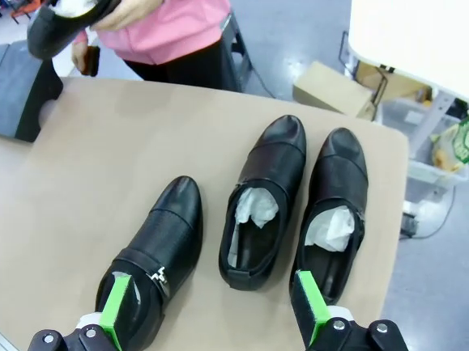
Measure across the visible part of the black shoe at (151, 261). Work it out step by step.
True span ≈ 9.1 cm
Endpoints: (125, 247), (184, 280)
Span in pixels = √((184 - 125)² + (280 - 247)²) = 68 px
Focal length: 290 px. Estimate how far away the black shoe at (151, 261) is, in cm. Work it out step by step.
Depth = focal length · true span / span in pixels = 290 · 9.1 / 68 = 38.8 cm
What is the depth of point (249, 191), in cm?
35.1
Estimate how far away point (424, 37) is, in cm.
48.4
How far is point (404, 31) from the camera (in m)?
0.50
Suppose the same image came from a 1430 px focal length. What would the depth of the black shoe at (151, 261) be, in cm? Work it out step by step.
Depth = focal length · true span / span in pixels = 1430 · 9.1 / 68 = 191.4 cm
